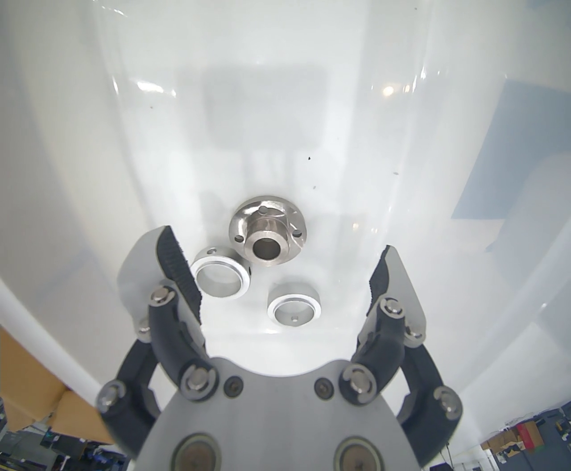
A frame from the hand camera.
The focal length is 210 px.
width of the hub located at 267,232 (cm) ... 5.5
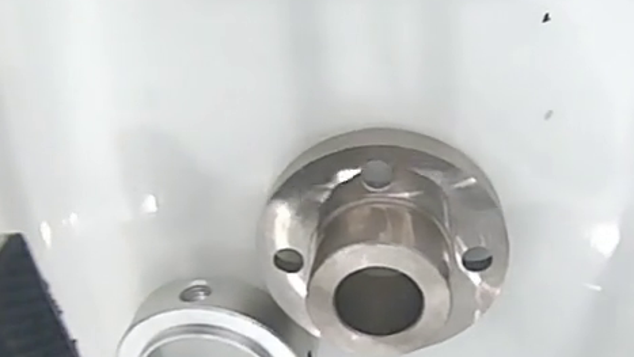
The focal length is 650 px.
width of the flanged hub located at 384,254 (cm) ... 5.4
